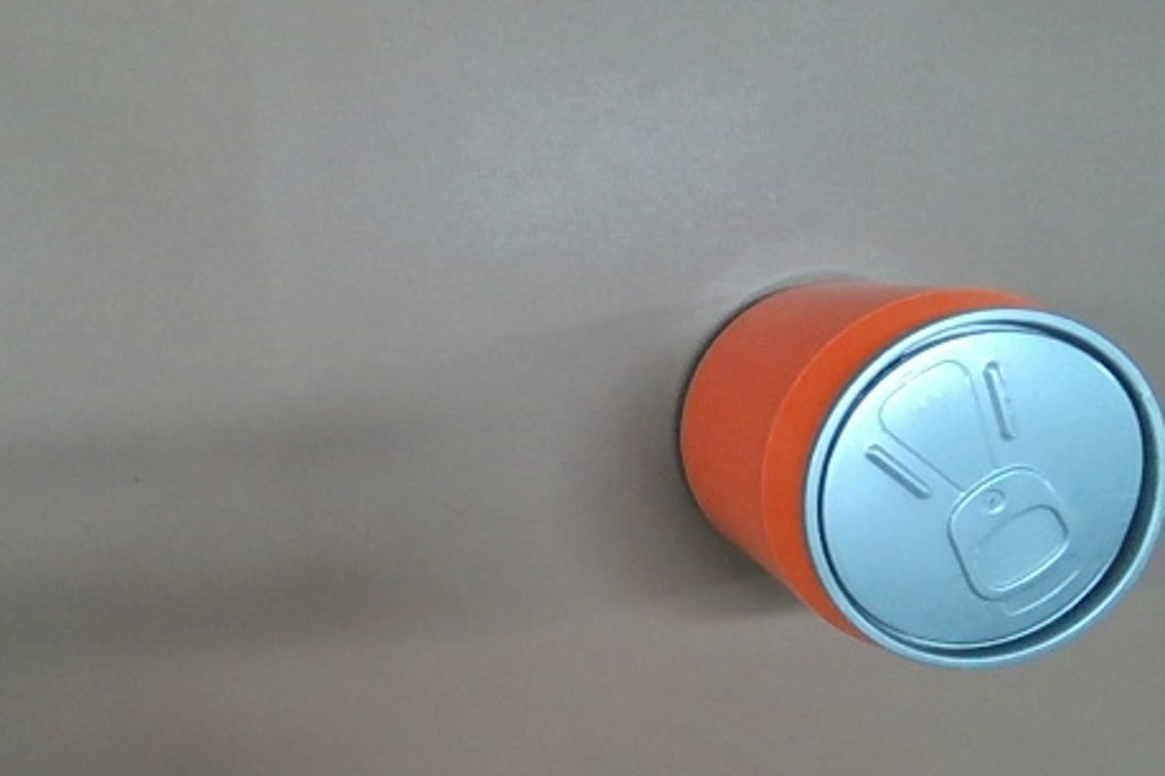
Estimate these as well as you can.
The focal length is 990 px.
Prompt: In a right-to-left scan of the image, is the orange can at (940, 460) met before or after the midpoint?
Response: before

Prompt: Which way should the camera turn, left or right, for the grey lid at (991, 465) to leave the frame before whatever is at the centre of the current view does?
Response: left

